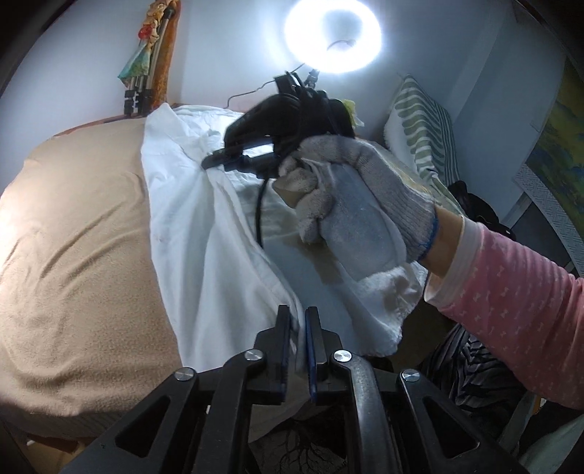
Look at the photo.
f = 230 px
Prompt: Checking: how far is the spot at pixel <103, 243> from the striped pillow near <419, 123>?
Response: 109.0 cm

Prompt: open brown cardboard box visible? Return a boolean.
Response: False

